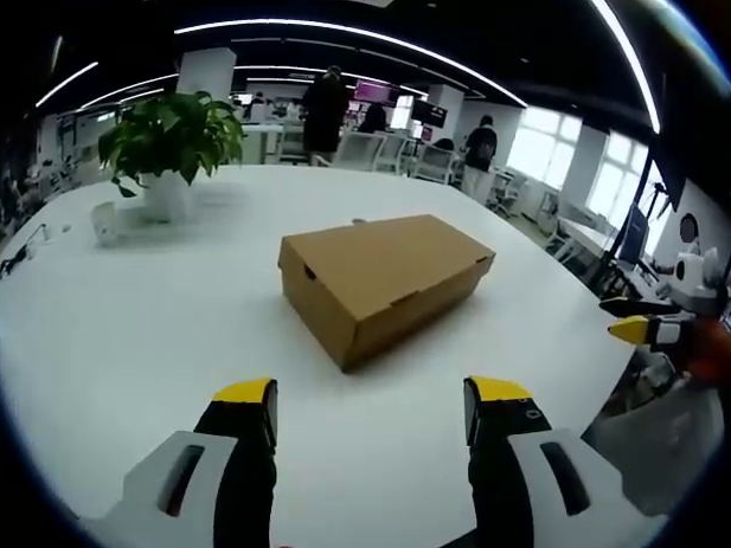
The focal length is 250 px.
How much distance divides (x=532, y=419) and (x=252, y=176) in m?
0.947

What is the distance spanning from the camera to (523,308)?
0.424 m

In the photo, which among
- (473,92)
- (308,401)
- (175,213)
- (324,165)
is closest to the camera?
(308,401)

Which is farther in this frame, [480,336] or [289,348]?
[480,336]

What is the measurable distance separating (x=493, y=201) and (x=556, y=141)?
223.6 centimetres

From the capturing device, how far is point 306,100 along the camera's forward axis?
87.86 inches

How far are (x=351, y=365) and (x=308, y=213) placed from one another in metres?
0.425

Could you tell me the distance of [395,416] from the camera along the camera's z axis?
226 mm

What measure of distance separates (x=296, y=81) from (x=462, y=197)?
6405mm

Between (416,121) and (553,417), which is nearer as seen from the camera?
(553,417)

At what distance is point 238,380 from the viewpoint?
0.222m

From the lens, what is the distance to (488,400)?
0.084m

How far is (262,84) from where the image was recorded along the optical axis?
470.4 cm

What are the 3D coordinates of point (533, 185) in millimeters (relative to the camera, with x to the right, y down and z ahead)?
(3488, -1849, 4122)

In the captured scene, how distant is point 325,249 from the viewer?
0.940 feet

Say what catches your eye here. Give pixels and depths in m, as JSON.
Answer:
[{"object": "closed cardboard shoe box", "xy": [385, 282], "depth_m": 0.256}]

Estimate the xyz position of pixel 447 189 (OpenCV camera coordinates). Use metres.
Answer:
(0.400, -0.413, 1.138)

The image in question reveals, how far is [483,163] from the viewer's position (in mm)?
3100
